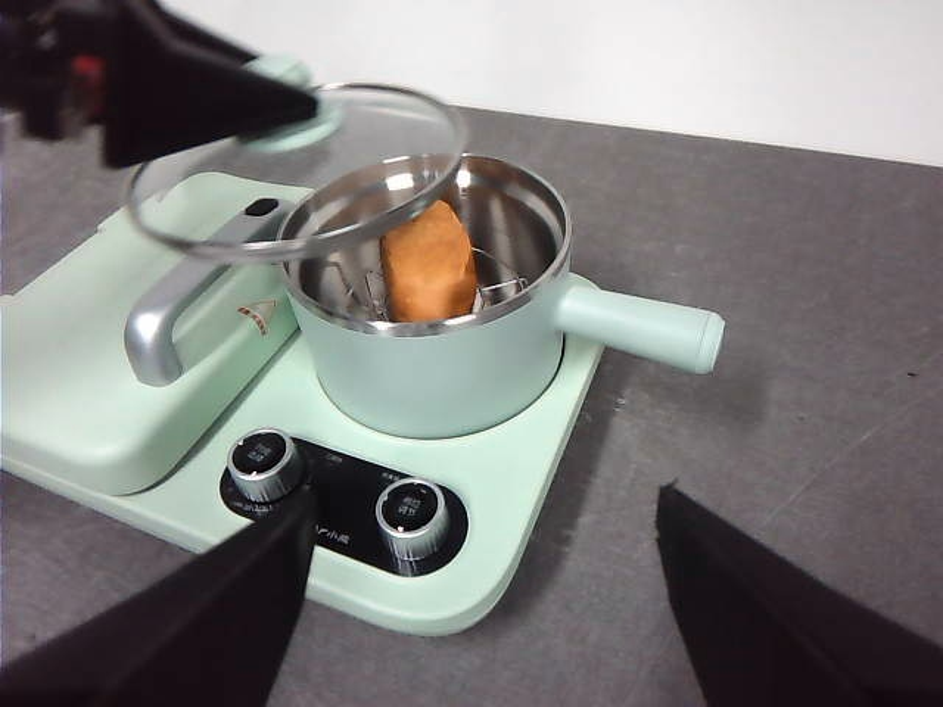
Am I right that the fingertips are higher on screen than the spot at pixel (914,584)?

yes

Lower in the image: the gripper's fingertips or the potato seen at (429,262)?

the gripper's fingertips

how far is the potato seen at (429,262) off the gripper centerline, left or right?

2.8 cm left

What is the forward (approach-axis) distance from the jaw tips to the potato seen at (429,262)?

23.2 cm

